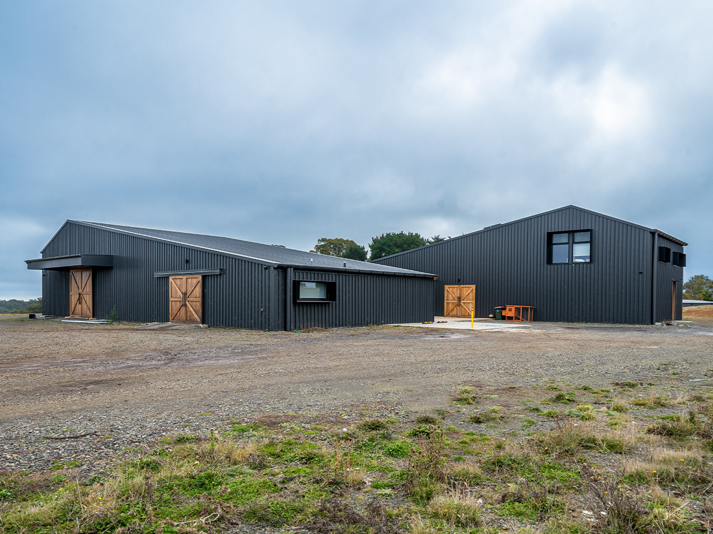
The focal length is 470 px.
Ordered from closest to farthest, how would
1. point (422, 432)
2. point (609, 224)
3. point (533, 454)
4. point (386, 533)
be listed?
point (386, 533) < point (533, 454) < point (422, 432) < point (609, 224)

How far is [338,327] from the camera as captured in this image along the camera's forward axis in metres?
19.3

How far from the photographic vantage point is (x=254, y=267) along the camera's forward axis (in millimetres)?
17469

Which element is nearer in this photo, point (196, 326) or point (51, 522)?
point (51, 522)

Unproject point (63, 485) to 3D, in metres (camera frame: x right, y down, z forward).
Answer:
(-1.93, 1.44, 3.12)

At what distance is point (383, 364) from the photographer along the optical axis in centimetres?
898

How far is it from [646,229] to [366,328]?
50.5 feet

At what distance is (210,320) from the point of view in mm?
18641

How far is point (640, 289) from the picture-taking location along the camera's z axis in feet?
77.2

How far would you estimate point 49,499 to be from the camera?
9.26 ft

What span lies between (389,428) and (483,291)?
2501 centimetres

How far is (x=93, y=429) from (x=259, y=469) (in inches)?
80.4

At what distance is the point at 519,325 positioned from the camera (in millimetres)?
22281

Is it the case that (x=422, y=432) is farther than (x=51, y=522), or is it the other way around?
(x=422, y=432)

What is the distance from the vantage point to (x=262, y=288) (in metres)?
17.2

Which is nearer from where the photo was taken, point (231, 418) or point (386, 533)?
point (386, 533)

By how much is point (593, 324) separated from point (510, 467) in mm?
22380

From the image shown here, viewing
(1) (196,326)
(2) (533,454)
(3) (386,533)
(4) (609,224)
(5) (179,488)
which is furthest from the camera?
(4) (609,224)

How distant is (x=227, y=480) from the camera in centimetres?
320

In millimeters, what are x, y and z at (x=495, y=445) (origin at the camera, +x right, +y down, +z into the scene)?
(1164, 1491, 3947)

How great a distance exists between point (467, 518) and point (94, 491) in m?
2.24

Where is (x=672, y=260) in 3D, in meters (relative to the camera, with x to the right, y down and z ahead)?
(18.20, -0.36, 27.19)

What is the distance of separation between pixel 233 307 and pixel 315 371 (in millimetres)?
10734
